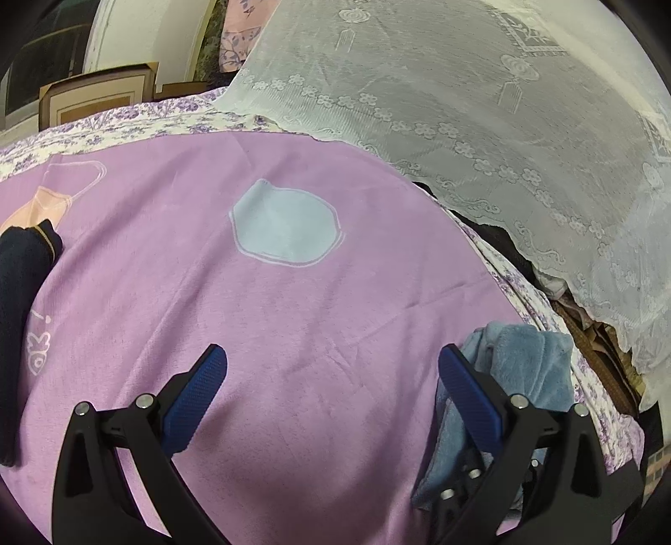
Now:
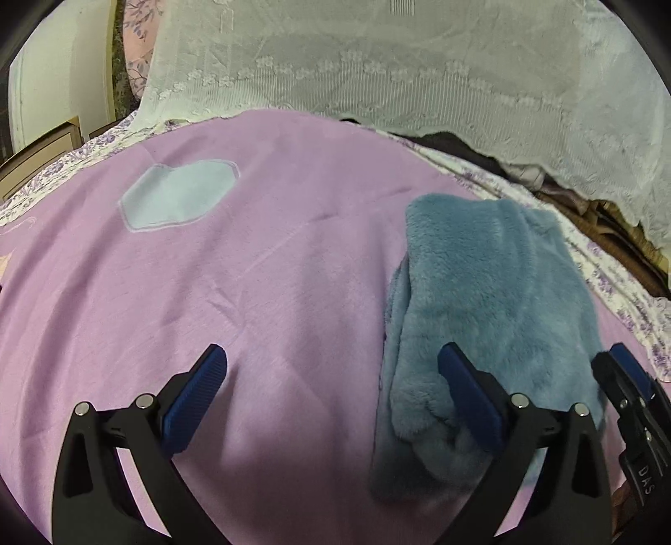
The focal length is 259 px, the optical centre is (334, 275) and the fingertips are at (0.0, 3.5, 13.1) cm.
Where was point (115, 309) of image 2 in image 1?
[237, 338]
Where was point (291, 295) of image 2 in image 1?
[393, 371]
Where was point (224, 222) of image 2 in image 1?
[334, 281]
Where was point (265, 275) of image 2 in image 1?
[374, 348]
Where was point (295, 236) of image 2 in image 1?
[395, 319]
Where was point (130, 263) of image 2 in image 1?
[245, 292]
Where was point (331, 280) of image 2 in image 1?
[412, 362]
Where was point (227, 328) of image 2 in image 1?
[347, 384]
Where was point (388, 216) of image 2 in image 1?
[449, 310]
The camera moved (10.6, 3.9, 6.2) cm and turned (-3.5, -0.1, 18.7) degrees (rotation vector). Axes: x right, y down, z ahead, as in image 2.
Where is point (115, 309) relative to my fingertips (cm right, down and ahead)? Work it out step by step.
Match in image 1: (237, 338)
Lens distortion: too large to triangulate
Depth ≈ 14.6 cm
Right of the camera ≈ -16.9 cm
Down from the camera ≈ 2.6 cm
From the fingertips = (right, down, depth) − fingertips = (-16.9, 2.6, 14.6) − (0.0, 3.5, 13.1) = (-16.9, -0.9, 1.5) cm
If I closed now, would that point be between the fingertips? no
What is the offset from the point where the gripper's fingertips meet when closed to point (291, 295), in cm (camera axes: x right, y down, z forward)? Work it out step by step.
Match in image 1: (393, 371)
Lens distortion: small
Corrected for the turn = (393, 371) rotated by (3.5, 0.1, -18.7) degrees = (417, 330)
Shift in x = 417 − 291 = 126 px
Pixels from centre = 417 − 334 = 83 px
Depth = (focal length × move right − pixels from centre × move ahead) / shift = (259 × 10.6 − 83 × 6.2) / 126 = (2745.4 − 514.6) / 126 = 2230.8 / 126 = 17.7 cm
Right of the camera = (x − centre x) × depth / focal length = (291 − 334) × 17.7 / 259 = -2.9 cm
Down from the camera = (y − centre y) × depth / focal length = (295 − 275) × 17.7 / 259 = 1.4 cm
From the fingertips = (right, down, depth) − fingertips = (-2.9, 1.4, 17.7) − (0.0, 3.5, 13.1) = (-2.9, -2.1, 4.6) cm
If I closed now, would that point be between the fingertips? no
